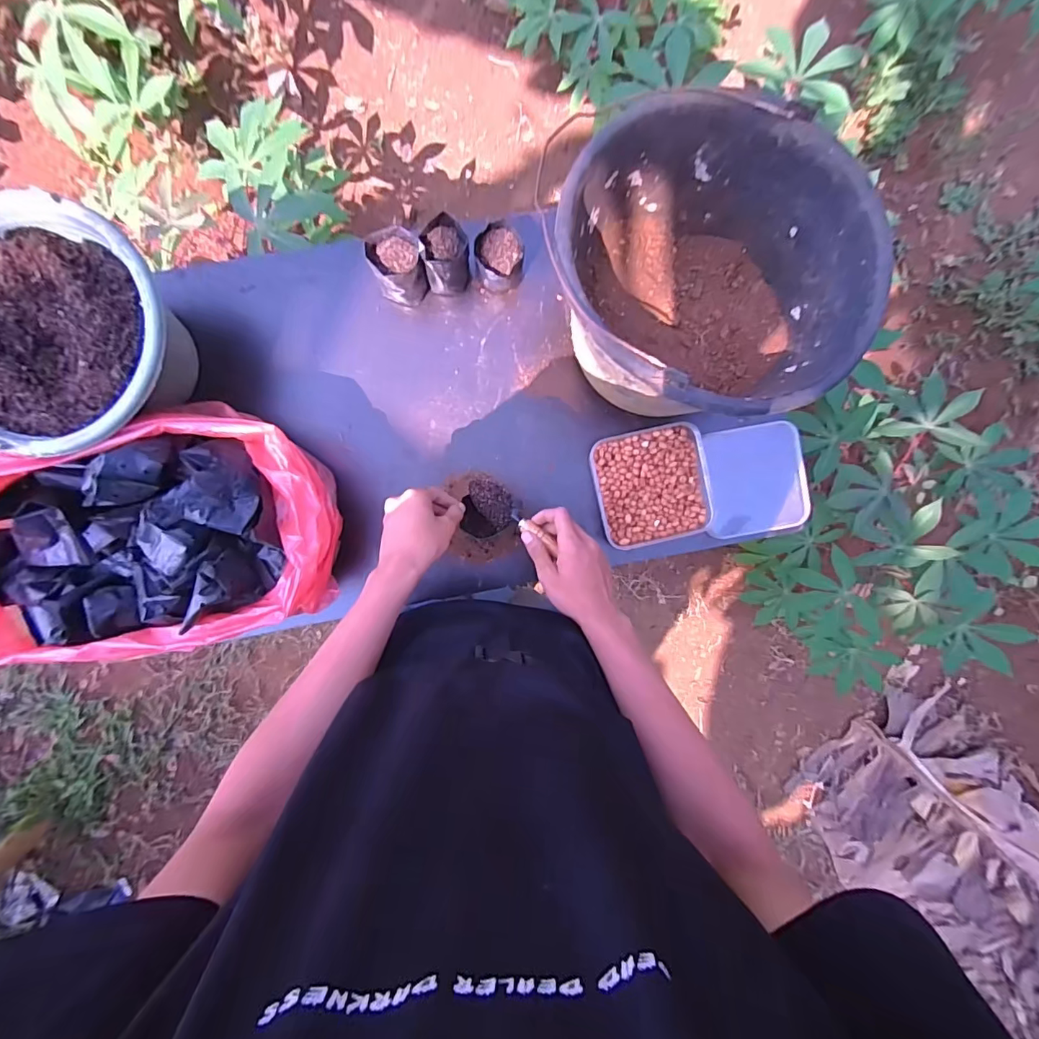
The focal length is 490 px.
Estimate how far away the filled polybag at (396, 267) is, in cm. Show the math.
Edges: (391, 226), (411, 307)
True size ≈ 10.5 cm
Size in pixels = √((411 - 391)² + (307 - 226)²) = 83 px
Distance = focal length × true size / size in pixels = 490 × 10.5 / 83 = 62.0 cm
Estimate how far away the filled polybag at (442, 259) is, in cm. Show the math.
Edges: (441, 212), (454, 295)
True size ≈ 10.8 cm
Size in pixels = √((454 - 441)² + (295 - 212)²) = 84 px
Distance = focal length × true size / size in pixels = 490 × 10.8 / 84 = 63.0 cm
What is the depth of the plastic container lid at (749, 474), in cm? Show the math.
Edges: (758, 424), (757, 538)
True size ≈ 15.9 cm
Size in pixels = √((758 - 757)² + (538 - 424)²) = 114 px
Distance = focal length × true size / size in pixels = 490 × 15.9 / 114 = 68.3 cm
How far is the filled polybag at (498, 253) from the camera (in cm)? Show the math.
Edges: (498, 221), (498, 293)
True size ≈ 9.4 cm
Size in pixels = 293 - 221 = 72 px
Distance = focal length × true size / size in pixels = 490 × 9.4 / 72 = 64.0 cm
